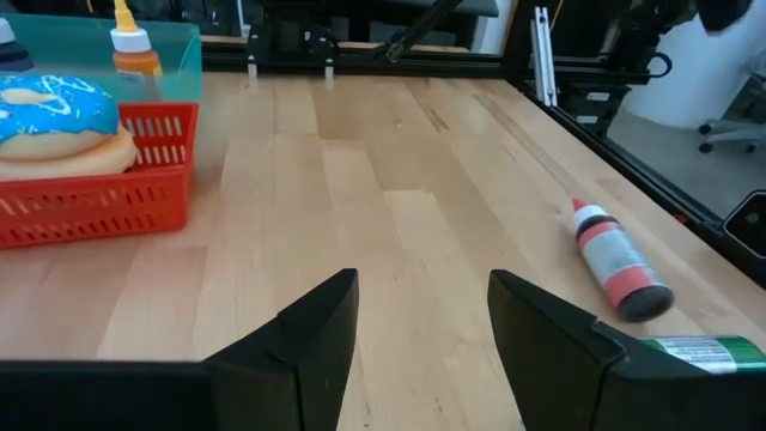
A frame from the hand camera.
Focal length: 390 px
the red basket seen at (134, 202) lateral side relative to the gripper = left
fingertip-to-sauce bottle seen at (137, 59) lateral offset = 23.1 cm to the left
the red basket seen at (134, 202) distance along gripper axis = 14.9 cm
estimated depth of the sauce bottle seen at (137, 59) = 33.7 cm
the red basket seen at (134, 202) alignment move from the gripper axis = 18.0 cm to the left, 2.2 cm down
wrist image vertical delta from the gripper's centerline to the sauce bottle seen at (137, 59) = 7.3 cm up
